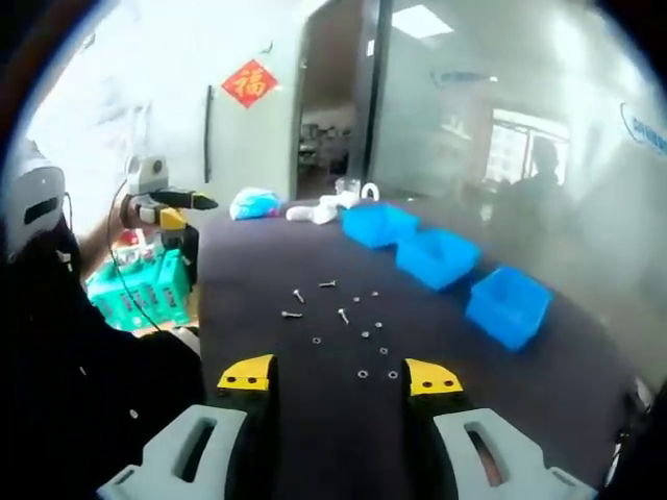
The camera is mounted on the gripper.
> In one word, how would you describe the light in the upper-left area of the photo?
Overexposed
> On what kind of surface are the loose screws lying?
A dark tabletop
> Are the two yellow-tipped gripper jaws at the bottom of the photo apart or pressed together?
Apart
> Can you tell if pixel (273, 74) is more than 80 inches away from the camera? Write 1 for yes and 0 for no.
0
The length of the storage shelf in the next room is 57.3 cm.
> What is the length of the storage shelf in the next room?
The storage shelf in the next room is 57.3 cm long.
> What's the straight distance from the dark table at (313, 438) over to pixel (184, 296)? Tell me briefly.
roughly 55.3 inches
